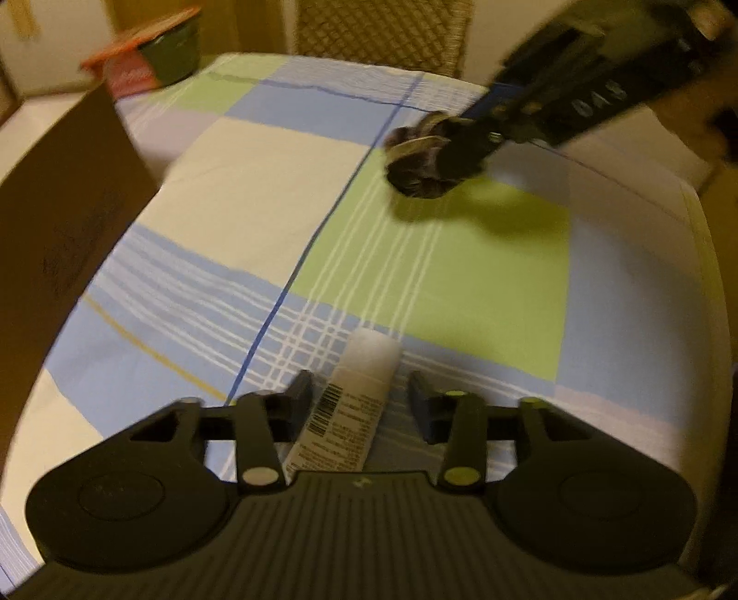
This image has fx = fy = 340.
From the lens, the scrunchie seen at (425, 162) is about 16 cm away.
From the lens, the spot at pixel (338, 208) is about 24 cm away.
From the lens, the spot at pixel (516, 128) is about 12 cm away.
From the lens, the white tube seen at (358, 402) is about 17 cm away.
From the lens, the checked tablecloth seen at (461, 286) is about 21 cm away.
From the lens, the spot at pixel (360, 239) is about 22 cm away.
